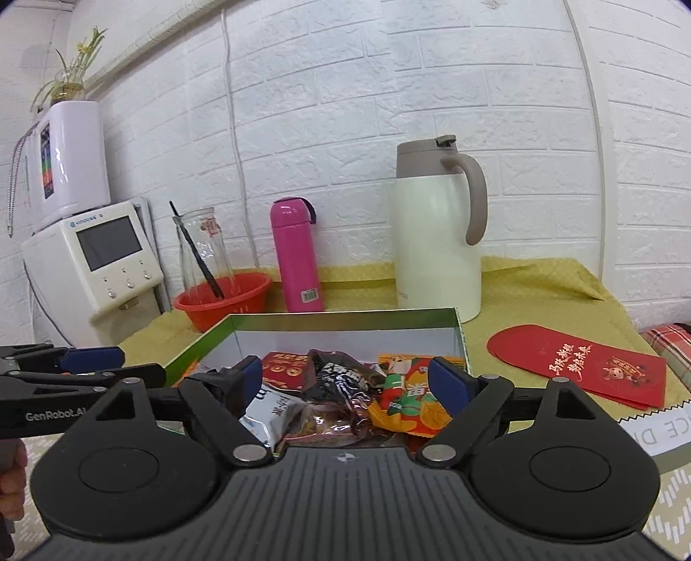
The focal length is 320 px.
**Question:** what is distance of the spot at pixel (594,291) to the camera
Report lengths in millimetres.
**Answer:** about 421 mm

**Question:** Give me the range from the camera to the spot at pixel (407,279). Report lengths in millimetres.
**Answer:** about 457 mm

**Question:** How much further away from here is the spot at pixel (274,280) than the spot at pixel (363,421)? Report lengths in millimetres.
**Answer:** about 393 mm

